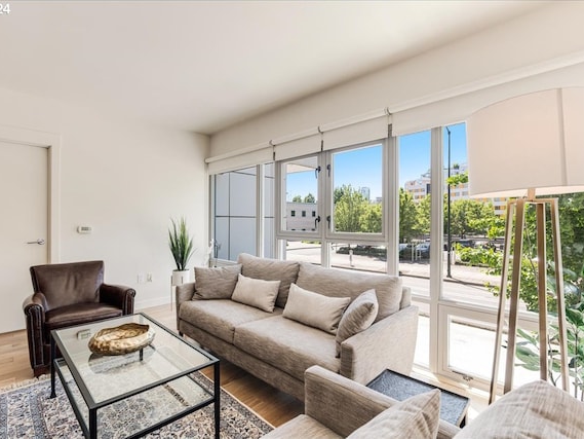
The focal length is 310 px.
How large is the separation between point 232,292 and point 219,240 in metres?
1.85

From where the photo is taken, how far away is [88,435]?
1300 millimetres

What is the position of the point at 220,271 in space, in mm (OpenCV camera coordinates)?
(-702, 510, 3006)

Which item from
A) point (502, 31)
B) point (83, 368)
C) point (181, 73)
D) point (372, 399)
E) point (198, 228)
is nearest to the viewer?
point (372, 399)

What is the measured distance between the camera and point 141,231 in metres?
4.13

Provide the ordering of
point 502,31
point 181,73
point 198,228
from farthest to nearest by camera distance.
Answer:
point 198,228 → point 181,73 → point 502,31

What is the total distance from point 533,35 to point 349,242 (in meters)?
1.99

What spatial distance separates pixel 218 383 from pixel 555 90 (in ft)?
6.34

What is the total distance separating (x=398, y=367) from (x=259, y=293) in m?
1.24

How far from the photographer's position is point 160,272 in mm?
4312

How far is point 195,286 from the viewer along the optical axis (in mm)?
2930

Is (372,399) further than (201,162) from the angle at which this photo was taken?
No

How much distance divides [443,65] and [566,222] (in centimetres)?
137

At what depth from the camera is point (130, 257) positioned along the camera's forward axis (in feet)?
13.3

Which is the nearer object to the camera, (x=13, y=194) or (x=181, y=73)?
(x=181, y=73)

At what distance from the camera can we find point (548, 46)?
1.90 m

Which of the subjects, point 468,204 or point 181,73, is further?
point 181,73

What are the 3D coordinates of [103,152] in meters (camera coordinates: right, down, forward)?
(-2.34, -0.82, 3.81)

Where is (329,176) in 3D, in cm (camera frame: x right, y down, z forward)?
(39, -45, 319)

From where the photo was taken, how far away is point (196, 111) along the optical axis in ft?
12.4

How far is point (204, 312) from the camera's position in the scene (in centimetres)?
256

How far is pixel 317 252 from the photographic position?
131 inches

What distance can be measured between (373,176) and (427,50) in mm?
1063
